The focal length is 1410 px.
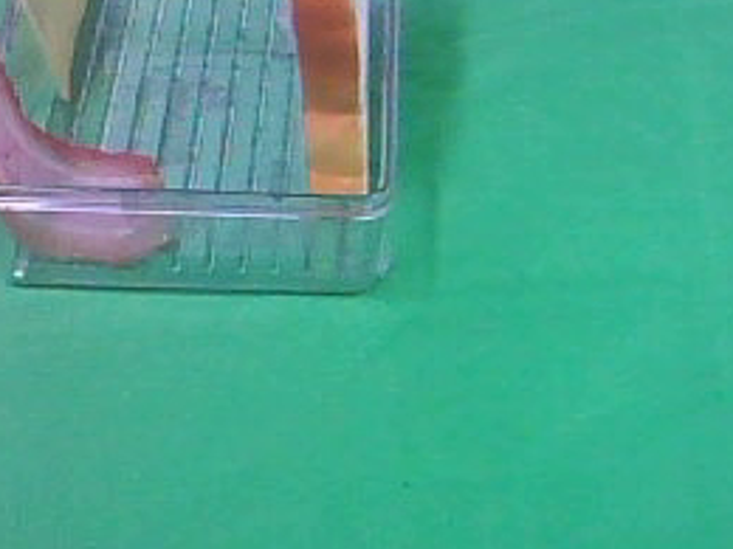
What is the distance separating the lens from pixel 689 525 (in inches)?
15.82

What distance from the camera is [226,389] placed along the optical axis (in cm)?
43.5

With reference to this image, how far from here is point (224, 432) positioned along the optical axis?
42.5 centimetres

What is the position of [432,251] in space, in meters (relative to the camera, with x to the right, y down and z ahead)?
(0.022, -0.008, 0.473)

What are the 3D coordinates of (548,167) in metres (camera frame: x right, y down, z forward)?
(0.064, -0.038, 0.498)

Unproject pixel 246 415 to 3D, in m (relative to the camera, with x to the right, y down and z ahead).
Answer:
(-0.036, 0.043, 0.429)

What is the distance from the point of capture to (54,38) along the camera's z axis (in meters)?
0.518

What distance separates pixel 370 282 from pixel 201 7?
0.157 m

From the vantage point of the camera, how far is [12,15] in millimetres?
499

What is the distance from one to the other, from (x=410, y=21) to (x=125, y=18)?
10.9 cm

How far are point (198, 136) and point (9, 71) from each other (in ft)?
0.220

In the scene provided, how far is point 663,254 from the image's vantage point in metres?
0.471

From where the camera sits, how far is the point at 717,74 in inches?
20.88

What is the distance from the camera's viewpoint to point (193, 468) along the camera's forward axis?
1.364ft

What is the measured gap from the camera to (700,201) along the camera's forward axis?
1.598 feet

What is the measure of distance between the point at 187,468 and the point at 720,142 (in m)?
0.228

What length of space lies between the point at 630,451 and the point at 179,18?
252mm

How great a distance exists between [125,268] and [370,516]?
0.123m
